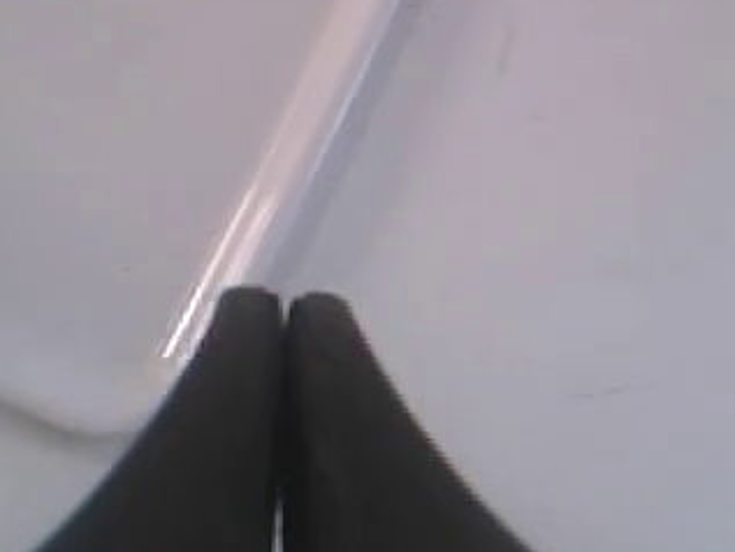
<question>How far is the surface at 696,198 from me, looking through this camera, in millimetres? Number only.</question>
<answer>380</answer>
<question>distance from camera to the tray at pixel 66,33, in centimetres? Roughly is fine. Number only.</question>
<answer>37</answer>
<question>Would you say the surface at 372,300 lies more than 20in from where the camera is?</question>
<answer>no</answer>
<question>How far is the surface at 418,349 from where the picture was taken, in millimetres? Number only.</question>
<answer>354</answer>
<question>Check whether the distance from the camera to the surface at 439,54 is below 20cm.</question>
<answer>no</answer>
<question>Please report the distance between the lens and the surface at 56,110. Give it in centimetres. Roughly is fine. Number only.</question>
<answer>37</answer>
